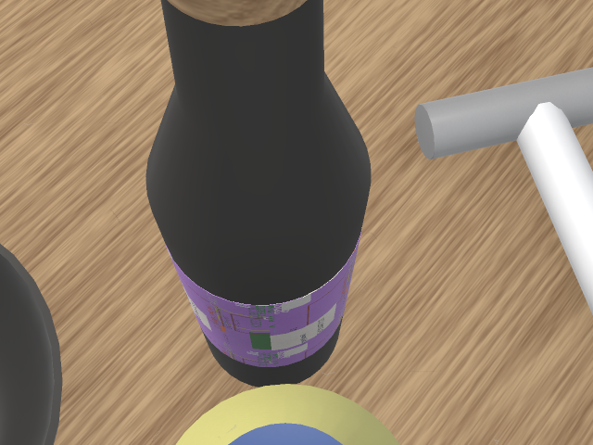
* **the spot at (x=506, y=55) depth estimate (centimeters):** 38
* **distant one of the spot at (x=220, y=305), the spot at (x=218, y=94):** spot at (x=220, y=305)
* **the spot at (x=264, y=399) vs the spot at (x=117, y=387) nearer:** spot at (x=264, y=399)
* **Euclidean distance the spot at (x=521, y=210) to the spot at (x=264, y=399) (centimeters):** 21
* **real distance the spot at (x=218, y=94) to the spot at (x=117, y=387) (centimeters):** 20
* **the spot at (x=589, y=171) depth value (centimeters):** 32
